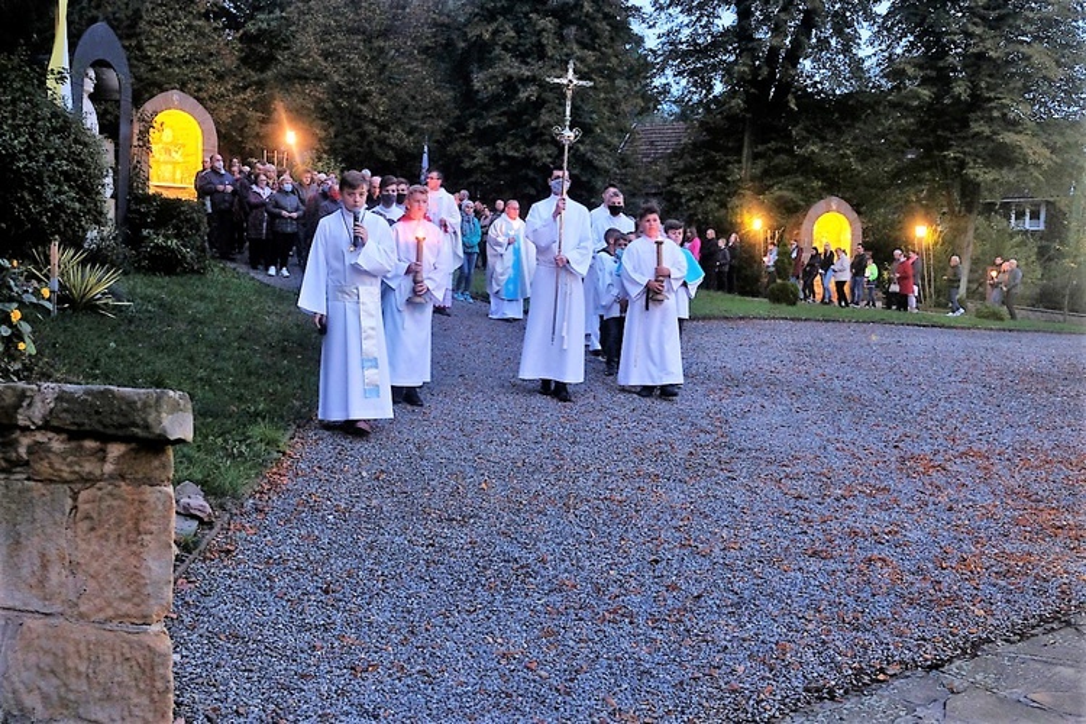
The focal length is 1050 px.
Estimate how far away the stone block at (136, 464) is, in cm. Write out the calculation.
Endpoints: (107, 462), (173, 466)
Real size: about 18.8 cm
Size in pixels = sqrt((173 - 107)^2 + (466 - 462)^2) = 66 px
Depth = focal length * real size / size in pixels = 1050 * 18.8 / 66 = 299.1 cm
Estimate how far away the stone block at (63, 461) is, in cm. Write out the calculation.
Endpoints: (28, 454), (105, 464)
Real size: about 21.8 cm
Size in pixels = sqrt((105 - 28)^2 + (464 - 454)^2) = 78 px
Depth = focal length * real size / size in pixels = 1050 * 21.8 / 78 = 293.5 cm
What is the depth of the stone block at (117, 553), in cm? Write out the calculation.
Endpoints: (124, 484), (124, 620)
Real size: about 39.0 cm
Size in pixels = 620 - 484 = 136 px
Depth = focal length * real size / size in pixels = 1050 * 39.0 / 136 = 301.1 cm
